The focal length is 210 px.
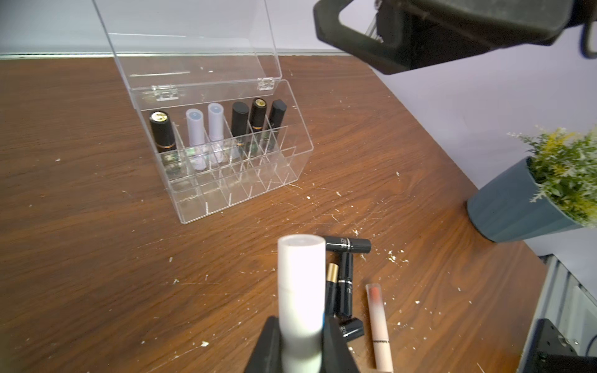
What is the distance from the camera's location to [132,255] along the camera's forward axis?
223 mm

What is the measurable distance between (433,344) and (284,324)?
0.319 meters

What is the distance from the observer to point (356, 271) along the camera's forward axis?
0.301 m

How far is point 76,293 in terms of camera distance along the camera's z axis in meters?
0.195

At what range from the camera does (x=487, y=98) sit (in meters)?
0.477

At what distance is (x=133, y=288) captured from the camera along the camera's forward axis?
0.211 meters

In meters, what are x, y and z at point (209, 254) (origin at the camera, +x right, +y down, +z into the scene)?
(-0.106, 0.057, 0.248)

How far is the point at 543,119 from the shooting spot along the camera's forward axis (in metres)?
0.424

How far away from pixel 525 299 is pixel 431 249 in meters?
0.217

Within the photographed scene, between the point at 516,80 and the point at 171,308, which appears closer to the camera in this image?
the point at 171,308

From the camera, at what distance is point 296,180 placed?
1.121ft

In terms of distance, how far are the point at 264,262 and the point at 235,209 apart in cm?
7.7

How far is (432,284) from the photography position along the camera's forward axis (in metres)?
0.337

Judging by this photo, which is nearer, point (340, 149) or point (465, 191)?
point (340, 149)

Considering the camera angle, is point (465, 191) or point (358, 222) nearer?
point (358, 222)

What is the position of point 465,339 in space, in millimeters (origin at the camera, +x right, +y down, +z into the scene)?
(249, 190, 312)

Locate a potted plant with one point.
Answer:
(549, 190)

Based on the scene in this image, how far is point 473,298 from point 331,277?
0.274 meters

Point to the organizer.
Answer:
(232, 190)

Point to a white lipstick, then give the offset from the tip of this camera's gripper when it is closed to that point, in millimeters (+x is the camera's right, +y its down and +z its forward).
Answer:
[301,284], offset (1, -24, -22)
